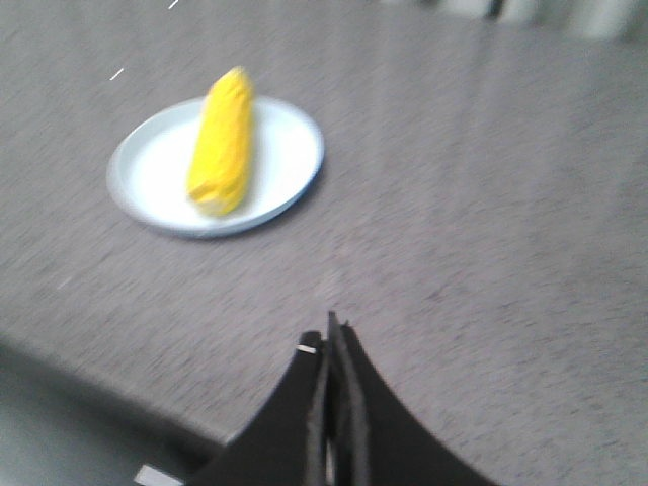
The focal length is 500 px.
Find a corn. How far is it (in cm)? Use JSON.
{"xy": [221, 139], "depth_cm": 42.4}
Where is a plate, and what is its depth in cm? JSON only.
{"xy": [284, 152], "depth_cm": 48.3}
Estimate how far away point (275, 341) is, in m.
0.343
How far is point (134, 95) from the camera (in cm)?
56.1
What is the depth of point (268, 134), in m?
0.504
